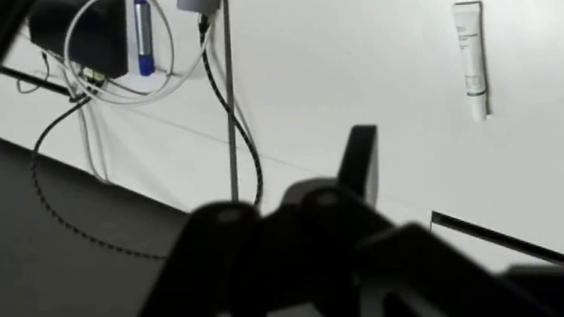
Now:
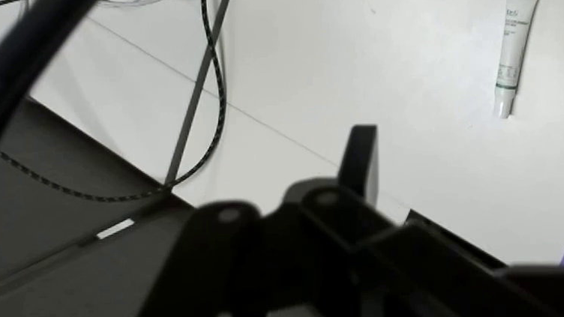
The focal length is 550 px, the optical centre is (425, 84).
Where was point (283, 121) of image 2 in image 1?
[307, 160]
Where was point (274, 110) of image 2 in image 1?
[297, 153]
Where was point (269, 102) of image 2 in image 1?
[291, 147]
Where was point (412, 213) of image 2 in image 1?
[434, 214]
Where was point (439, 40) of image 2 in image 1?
[409, 64]
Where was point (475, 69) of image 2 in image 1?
[446, 82]
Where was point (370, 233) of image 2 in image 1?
on the gripper
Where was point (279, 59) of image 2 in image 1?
[286, 110]
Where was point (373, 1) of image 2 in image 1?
[345, 44]
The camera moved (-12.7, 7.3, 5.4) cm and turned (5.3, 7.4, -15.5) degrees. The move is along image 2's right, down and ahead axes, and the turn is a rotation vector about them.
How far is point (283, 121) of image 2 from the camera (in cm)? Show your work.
Match in image 1: (307, 160)
Lens distortion: small
Without the rotation = (307, 160) rotated by (-5.3, -7.4, 15.5) degrees = (204, 170)
Shift in x = 204 - 283 = -79 px
Pixels from centre = 204 - 425 = -221 px
Depth = (focal length * move right - pixels from centre * move ahead) / shift = (550 * (-12.7) - (-221) * 5.4) / (-79) = (-6985 - (-1193.4)) / (-79) = -5791.6 / (-79) = 73.3 cm
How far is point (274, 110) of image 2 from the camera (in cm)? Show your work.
Match in image 1: (297, 153)
Lens distortion: small
Without the rotation = (297, 153) rotated by (-5.3, -7.4, 15.5) degrees = (196, 160)
Shift in x = 196 - 274 = -78 px
Pixels from centre = 196 - 425 = -229 px
Depth = (focal length * move right - pixels from centre * move ahead) / shift = (550 * (-12.7) - (-229) * 5.4) / (-78) = (-6985 - (-1236.6)) / (-78) = -5748.4 / (-78) = 73.7 cm
